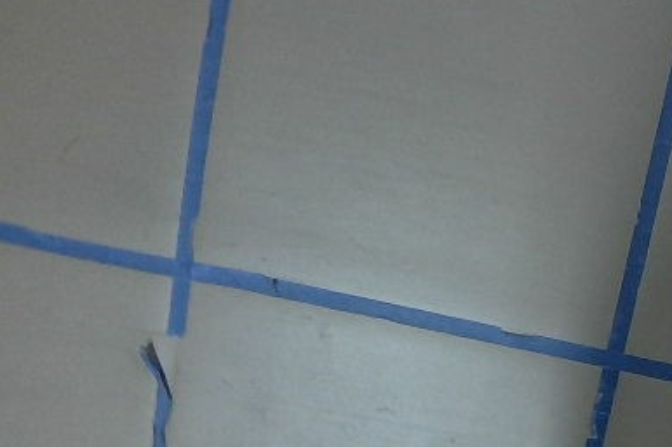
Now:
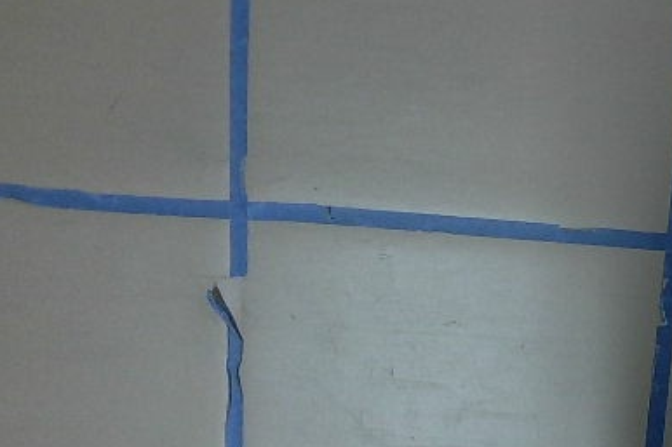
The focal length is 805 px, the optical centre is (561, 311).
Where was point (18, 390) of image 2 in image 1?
out of view
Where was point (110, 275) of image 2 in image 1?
[46, 319]
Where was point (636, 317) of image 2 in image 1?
[567, 426]
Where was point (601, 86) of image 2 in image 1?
[560, 199]
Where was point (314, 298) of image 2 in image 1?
[249, 368]
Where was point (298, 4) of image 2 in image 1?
[269, 79]
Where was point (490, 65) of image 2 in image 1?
[453, 164]
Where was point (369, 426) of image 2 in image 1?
out of view
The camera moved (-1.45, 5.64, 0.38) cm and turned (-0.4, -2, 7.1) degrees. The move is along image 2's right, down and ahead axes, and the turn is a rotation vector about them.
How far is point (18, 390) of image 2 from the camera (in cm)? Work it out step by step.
In image 1: out of view, so can't triangulate
Depth by eye ~ 46.7 cm
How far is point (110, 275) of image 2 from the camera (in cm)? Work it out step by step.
In image 1: (46, 319)
Lens distortion: small
Corrected for the turn = (46, 319) rotated by (0.4, 2, -7.1) degrees = (89, 374)
Parallax in y = 374 - 275 = 99 px
Pixels from centre = 374 - 311 = 63 px
Depth = (focal length * move down - pixels from centre * move ahead) / parallax = (805 * 5.64 - 63 * 0.38) / 99 = (4540.2 - 23.94) / 99 = 4516.26 / 99 = 45.6 cm
